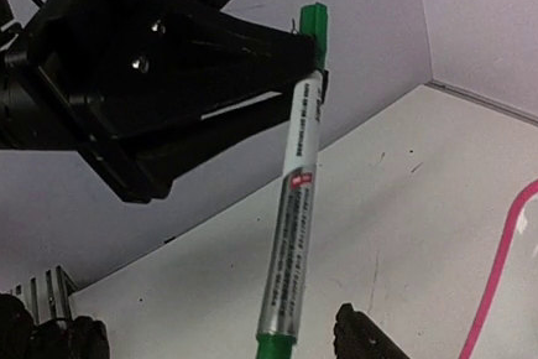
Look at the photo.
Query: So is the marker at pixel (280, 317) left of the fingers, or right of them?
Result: Right
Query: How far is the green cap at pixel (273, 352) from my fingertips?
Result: 17 mm
